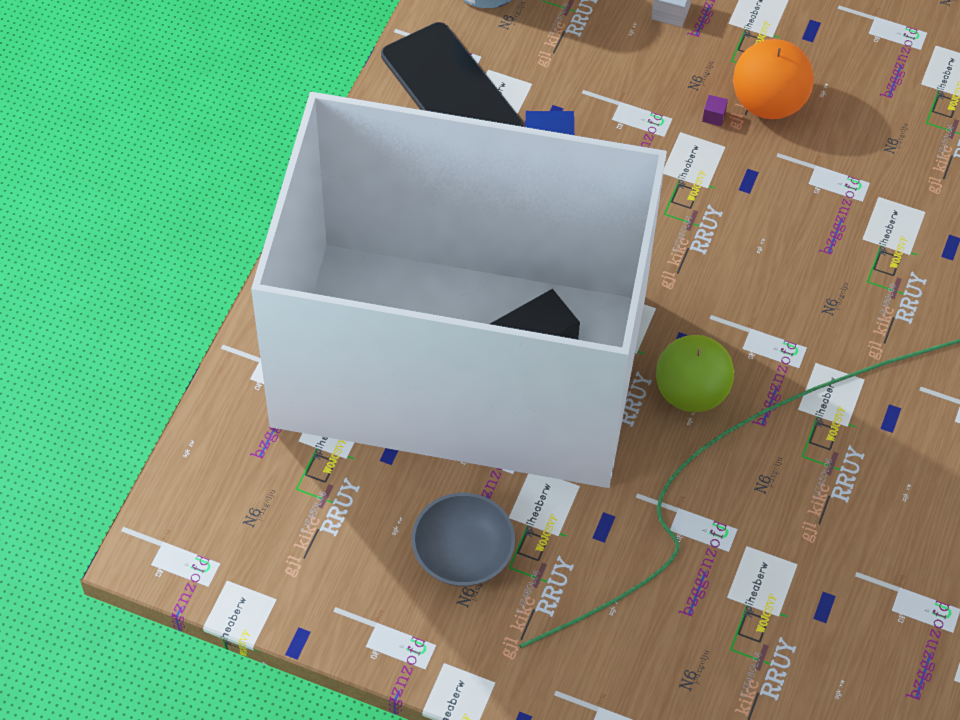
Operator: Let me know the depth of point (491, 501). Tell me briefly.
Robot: 1.86 metres.
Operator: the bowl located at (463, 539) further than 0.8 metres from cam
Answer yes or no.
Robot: yes
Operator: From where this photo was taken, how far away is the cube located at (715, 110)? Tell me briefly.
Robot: Somewhere near 2.08 metres.
